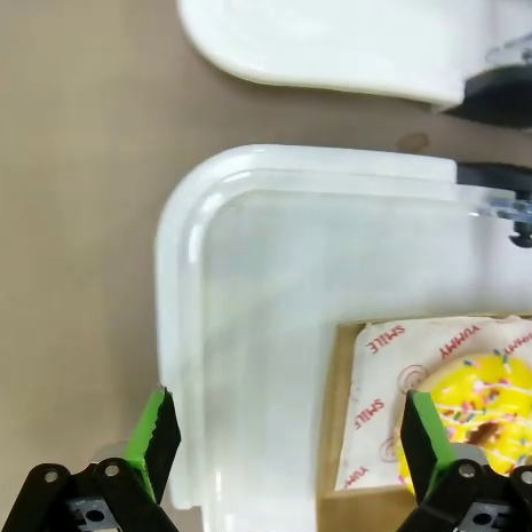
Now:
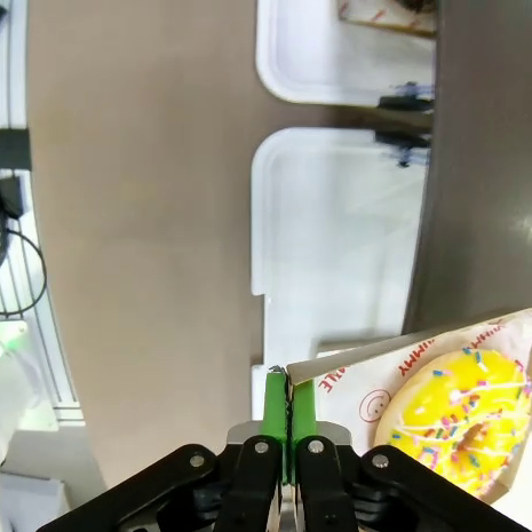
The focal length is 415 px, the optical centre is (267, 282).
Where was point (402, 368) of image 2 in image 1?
moved
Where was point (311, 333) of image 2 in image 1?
out of view
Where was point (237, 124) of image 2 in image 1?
[142, 142]
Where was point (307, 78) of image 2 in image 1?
[298, 33]
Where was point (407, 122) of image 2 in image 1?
[516, 150]
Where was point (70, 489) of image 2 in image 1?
out of view
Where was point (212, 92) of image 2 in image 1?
[95, 76]
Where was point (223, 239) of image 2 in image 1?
[121, 390]
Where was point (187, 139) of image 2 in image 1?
[43, 176]
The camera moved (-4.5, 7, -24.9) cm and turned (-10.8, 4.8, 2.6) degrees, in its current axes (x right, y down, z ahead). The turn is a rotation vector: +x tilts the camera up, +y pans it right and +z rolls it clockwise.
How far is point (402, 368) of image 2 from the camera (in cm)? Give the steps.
In image 1: it moved, so can't triangulate
Depth ≈ 16.0 cm
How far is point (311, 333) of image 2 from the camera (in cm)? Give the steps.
In image 1: out of view, so can't triangulate
Depth ≈ 51.6 cm
